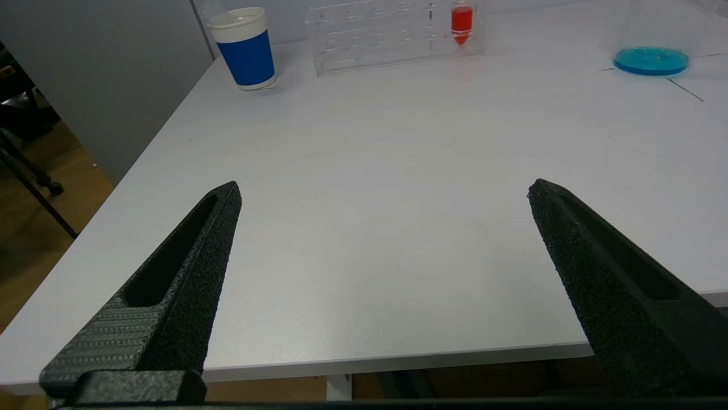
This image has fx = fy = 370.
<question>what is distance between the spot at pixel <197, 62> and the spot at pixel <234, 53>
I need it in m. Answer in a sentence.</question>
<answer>Measured in 3D, the distance from the spot at pixel <197, 62> to the spot at pixel <234, 53> is 0.342 metres.</answer>
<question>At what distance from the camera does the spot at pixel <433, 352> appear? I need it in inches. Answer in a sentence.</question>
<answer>The range from the camera to the spot at pixel <433, 352> is 8.5 inches.</answer>
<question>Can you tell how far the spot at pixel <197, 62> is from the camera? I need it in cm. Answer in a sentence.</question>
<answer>Seen from the camera, the spot at pixel <197, 62> lies at a depth of 77.7 centimetres.</answer>
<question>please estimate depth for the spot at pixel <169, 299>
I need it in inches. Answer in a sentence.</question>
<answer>The distance from the camera to the spot at pixel <169, 299> is 3.0 inches.</answer>
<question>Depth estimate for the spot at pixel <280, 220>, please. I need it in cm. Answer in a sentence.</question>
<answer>From the lens, the spot at pixel <280, 220> is about 32.2 centimetres away.</answer>
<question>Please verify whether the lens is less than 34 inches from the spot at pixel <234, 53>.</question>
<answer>yep</answer>
